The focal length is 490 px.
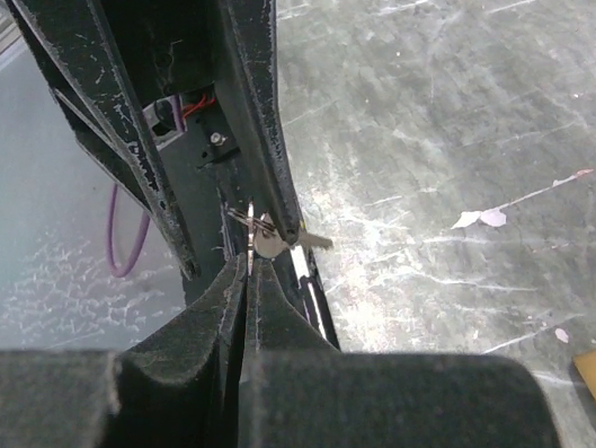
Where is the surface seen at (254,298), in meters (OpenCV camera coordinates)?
(-0.010, 0.016, 0.108)

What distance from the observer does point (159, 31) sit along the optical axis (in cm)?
16.1

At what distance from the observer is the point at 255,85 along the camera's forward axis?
0.465 feet

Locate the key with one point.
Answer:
(268, 240)

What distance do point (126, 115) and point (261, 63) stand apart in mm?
42

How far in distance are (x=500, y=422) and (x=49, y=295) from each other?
22.16 inches

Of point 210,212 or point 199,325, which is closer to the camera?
point 199,325

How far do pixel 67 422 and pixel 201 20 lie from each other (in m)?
0.16

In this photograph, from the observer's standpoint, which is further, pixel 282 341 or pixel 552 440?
pixel 282 341

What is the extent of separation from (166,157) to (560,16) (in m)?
0.35

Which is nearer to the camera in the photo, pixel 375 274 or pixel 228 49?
pixel 228 49

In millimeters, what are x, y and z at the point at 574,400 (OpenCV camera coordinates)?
(151, 97, 280)

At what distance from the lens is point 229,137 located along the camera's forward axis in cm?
44.1

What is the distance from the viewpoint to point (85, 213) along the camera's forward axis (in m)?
0.52

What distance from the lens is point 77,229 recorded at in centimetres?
52.0

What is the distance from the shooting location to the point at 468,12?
1.219 feet

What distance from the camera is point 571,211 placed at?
30.5 centimetres

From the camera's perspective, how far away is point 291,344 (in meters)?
0.08
